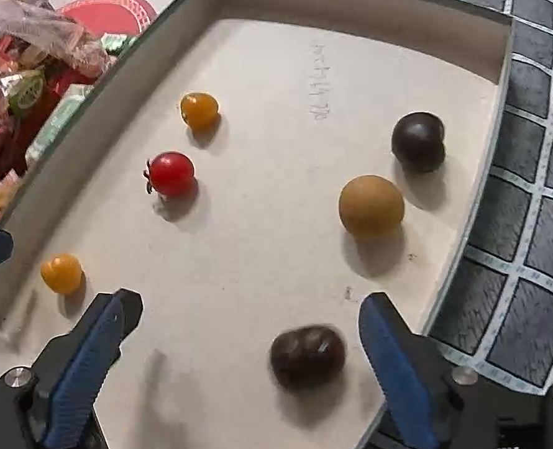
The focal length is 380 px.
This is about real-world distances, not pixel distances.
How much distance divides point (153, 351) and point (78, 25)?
63.5 cm

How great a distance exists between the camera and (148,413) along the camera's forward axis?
0.151 m

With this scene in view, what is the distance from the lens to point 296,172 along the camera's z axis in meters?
0.181

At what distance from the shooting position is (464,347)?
0.443 feet

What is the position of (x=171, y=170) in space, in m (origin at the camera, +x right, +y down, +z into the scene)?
(-0.050, -0.026, 0.177)

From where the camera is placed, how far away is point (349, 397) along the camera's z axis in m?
0.137

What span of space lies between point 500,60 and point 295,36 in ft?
0.413

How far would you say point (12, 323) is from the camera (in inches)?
7.38

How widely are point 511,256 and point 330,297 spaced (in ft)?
0.270

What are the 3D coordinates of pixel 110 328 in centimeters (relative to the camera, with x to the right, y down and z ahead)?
(-5.3, 3.5, 11.4)

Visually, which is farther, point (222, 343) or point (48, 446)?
point (222, 343)

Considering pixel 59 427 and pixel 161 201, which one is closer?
pixel 59 427

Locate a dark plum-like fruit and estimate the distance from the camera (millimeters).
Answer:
(307,356), 131 millimeters

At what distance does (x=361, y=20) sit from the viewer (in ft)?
0.671

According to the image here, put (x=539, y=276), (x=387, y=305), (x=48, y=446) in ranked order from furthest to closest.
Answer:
(x=539, y=276), (x=387, y=305), (x=48, y=446)

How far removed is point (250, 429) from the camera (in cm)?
14.0

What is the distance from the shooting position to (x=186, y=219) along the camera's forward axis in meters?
0.184

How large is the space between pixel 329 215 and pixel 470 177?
0.069 m
